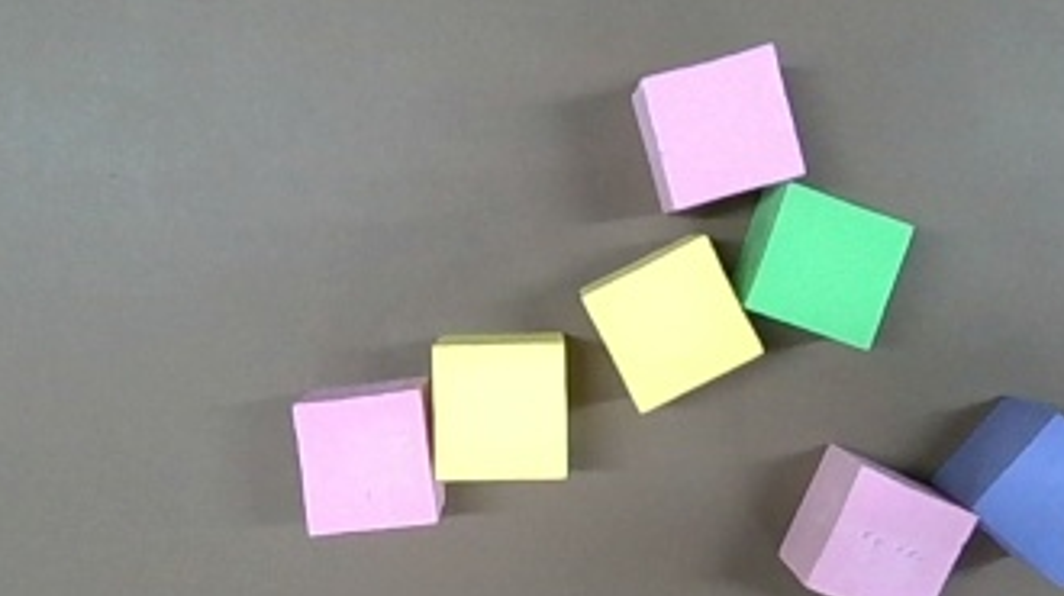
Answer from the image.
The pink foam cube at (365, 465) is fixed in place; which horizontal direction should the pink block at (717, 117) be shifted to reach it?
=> Left
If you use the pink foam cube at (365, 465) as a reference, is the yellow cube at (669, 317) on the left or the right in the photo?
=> Right
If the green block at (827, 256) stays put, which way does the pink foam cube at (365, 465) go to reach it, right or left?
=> Right
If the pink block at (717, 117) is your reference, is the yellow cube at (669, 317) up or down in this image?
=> Down
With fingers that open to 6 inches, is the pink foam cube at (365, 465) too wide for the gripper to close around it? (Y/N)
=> N
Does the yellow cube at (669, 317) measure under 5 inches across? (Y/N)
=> Y
